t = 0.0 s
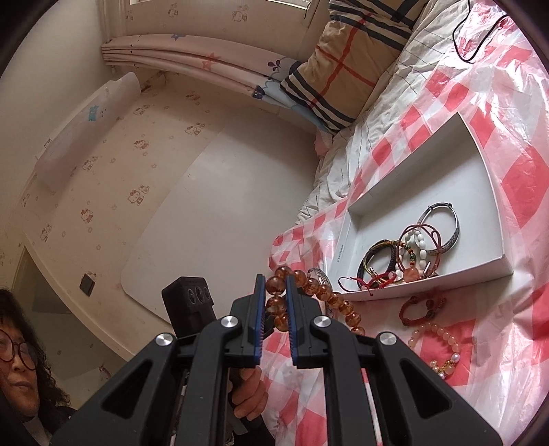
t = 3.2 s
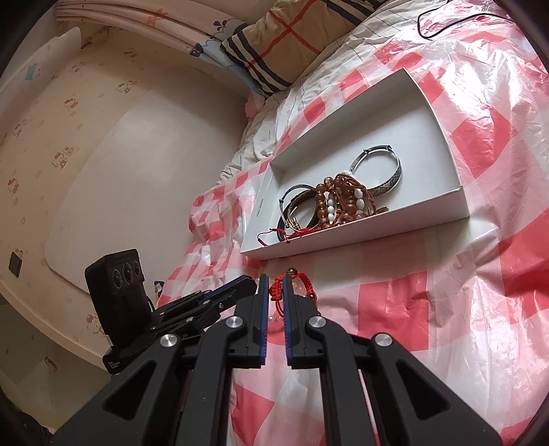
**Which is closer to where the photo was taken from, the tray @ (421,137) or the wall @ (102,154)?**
the tray

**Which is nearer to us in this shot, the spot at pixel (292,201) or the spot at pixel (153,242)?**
the spot at pixel (292,201)

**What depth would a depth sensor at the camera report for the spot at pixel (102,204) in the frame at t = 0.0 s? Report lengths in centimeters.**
83 cm

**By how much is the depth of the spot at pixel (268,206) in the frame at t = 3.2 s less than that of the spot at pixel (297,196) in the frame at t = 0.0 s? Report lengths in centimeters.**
72 cm

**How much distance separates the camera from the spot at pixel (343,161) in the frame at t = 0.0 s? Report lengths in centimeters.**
80 cm

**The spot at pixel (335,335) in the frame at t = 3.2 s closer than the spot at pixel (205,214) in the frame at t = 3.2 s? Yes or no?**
yes

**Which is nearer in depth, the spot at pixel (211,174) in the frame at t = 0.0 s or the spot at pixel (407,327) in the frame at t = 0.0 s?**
the spot at pixel (407,327) in the frame at t = 0.0 s

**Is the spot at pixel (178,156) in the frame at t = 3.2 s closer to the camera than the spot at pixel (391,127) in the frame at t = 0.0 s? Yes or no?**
no

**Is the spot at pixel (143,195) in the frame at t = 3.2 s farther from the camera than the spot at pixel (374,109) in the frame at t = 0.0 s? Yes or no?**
yes

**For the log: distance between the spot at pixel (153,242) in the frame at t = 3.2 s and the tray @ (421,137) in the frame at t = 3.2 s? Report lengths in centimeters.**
87 cm

